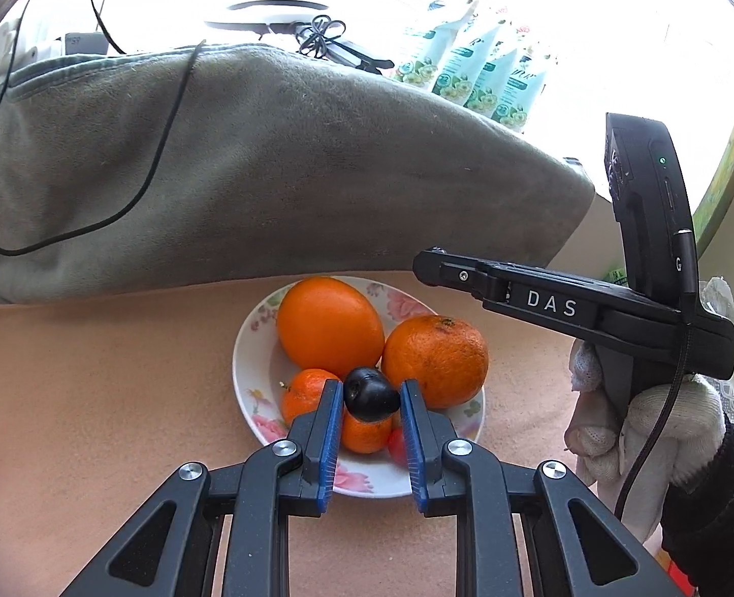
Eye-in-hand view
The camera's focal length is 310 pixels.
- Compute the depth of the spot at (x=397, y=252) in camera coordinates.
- 30.2 cm.
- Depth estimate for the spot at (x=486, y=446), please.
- 20.9 cm.
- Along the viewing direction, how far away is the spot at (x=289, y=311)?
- 18.9 cm.
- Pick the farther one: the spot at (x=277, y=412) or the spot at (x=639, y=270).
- The spot at (x=277, y=412).
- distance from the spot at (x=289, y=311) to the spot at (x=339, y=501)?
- 12.1 cm.
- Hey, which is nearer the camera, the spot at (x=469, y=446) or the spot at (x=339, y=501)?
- The spot at (x=469, y=446).
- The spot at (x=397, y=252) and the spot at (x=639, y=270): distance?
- 22.8 cm.
